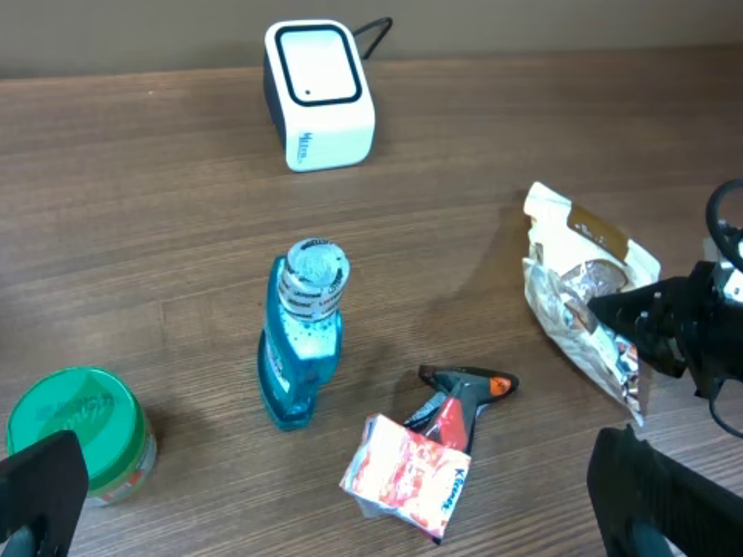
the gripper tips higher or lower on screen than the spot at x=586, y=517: higher
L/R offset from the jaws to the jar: 142 millimeters left
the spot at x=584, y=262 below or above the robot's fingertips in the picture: above
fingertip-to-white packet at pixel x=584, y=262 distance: 440 millimeters
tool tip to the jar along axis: 147 millimeters
